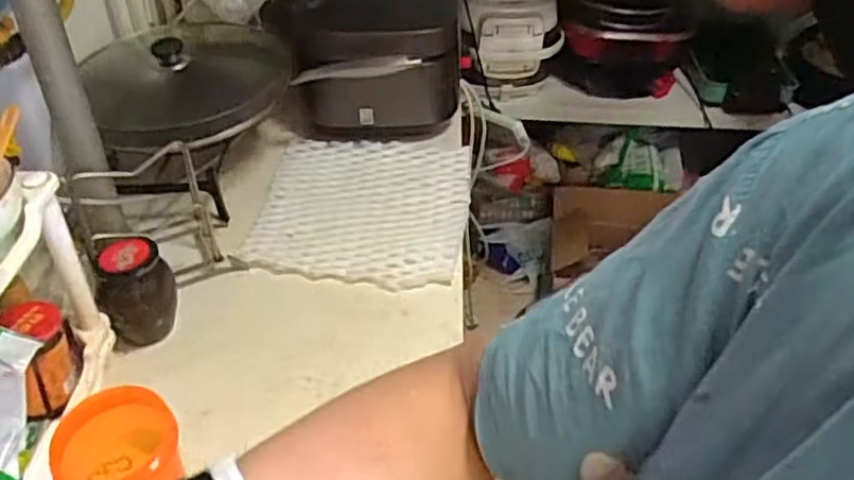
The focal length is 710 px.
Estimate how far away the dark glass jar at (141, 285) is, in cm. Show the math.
Edges: (136, 236), (136, 348)
True size ~ 13.1 cm
Apparent size = 348 - 236 = 112 px
Distance = focal length * true size / apparent size = 710 * 13.1 / 112 = 83.0 cm
